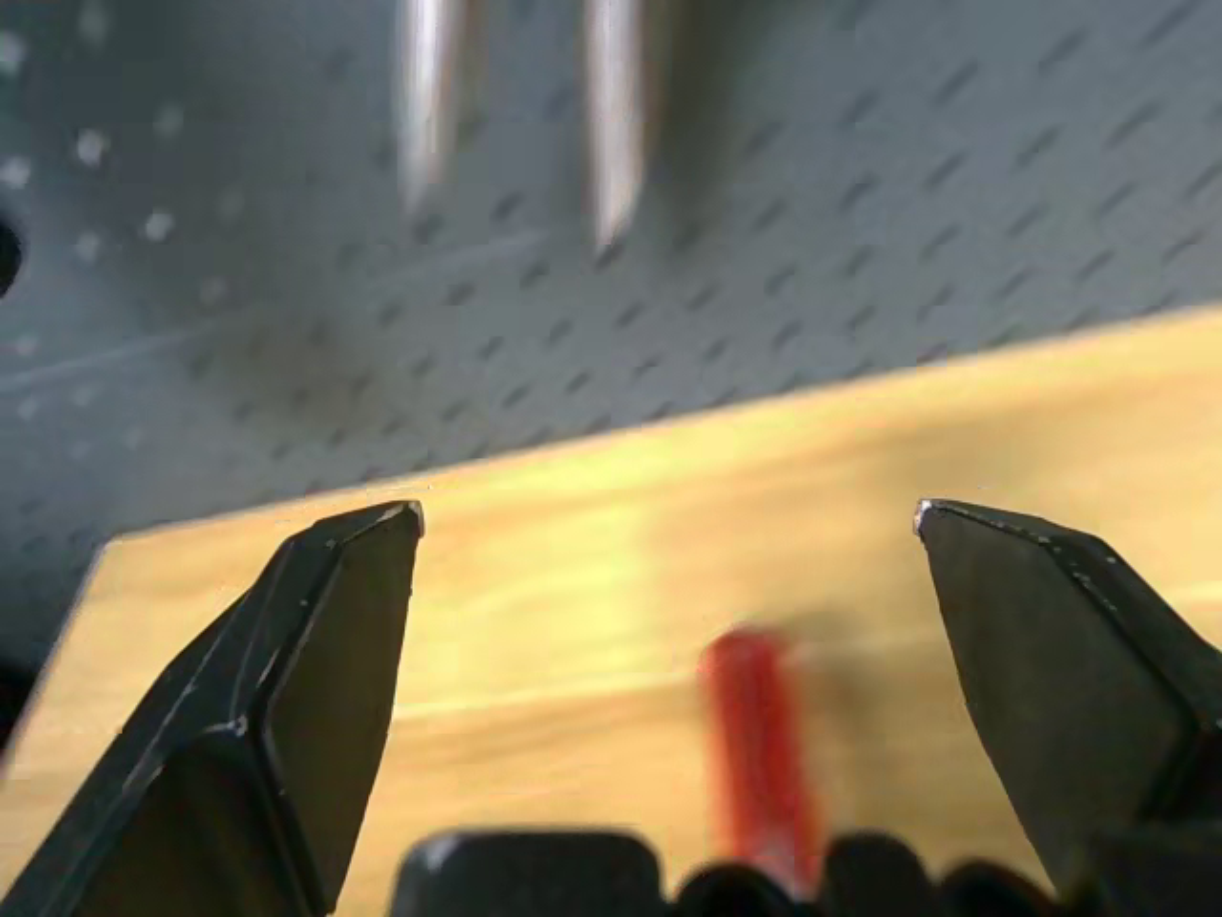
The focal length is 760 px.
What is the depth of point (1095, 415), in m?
0.239
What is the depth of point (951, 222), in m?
0.222
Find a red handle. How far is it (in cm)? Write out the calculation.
Pixel: (758, 747)
Endpoints: (712, 771), (802, 755)
Apparent size = sqrt((802 - 712)^2 + (771 - 755)^2) = 91 px
Real size: about 2.5 cm
Depth = focal length * real size / apparent size = 760 * 2.5 / 91 = 20.9 cm
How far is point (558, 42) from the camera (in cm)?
17.5
